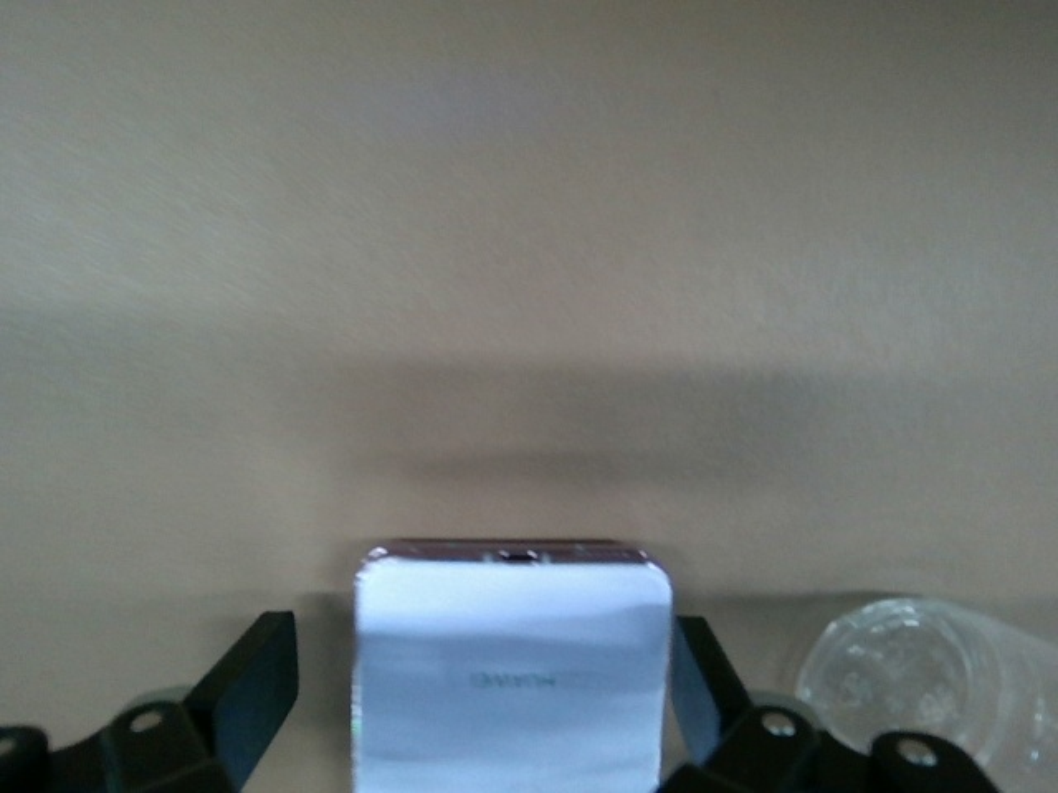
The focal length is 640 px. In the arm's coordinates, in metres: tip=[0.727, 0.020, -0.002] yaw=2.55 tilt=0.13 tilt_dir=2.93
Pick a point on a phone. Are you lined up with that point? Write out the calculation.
Phone: at (513, 671)
Going straight down, the gripper lands at: (491, 631)
Gap right in the picture ≈ 0.005 m
Gap up in the picture ≈ -0.004 m
Picture right, in the arm's axes = (cos(yaw), sin(yaw)) = (cos(2.55), sin(2.55)) = (-0.830, 0.558)
Picture up, in the arm's axes = (-sin(yaw), cos(yaw)) = (-0.558, -0.830)
Move = gap right × picture right + gap up × picture up = 0.005 × (-0.830, 0.558) + (-0.004) × (-0.558, -0.830) = (-0.002, 0.006) m
New position = tip + move = (0.727, 0.020) + (-0.002, 0.006) = (0.725, 0.026) m
Distance to move = √((-0.002)² + 0.006²) = 0.006 m
Lined up (within 0.02 m)? 0.006 < 0.02, so yes
